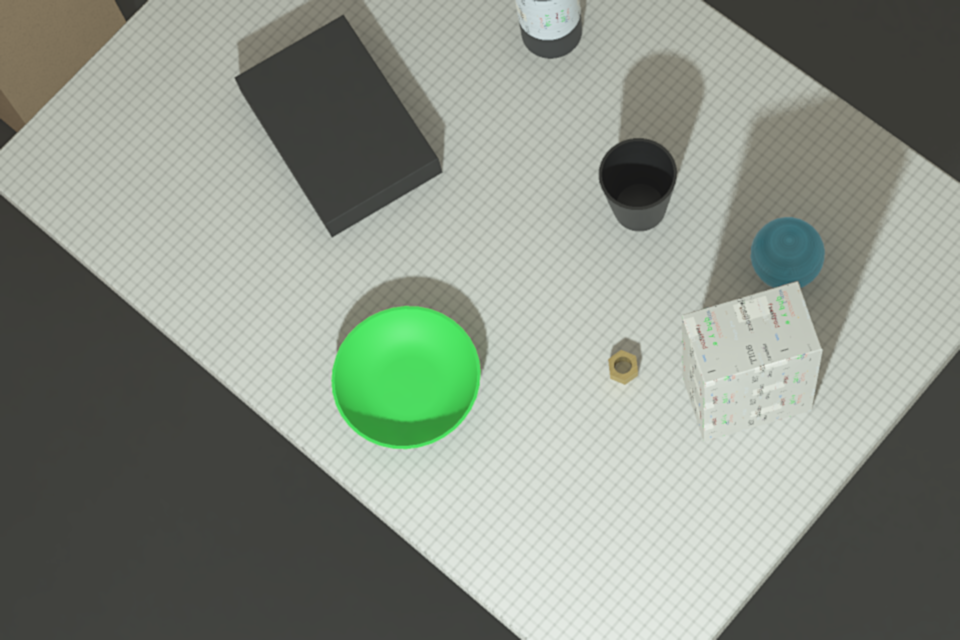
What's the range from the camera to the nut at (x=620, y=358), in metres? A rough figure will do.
About 1.9 meters.
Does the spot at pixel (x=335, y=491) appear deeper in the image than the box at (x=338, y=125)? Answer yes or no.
Yes.
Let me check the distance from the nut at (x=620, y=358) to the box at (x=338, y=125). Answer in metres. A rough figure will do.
About 0.4 meters.
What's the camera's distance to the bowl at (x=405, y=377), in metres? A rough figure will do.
About 1.9 meters.
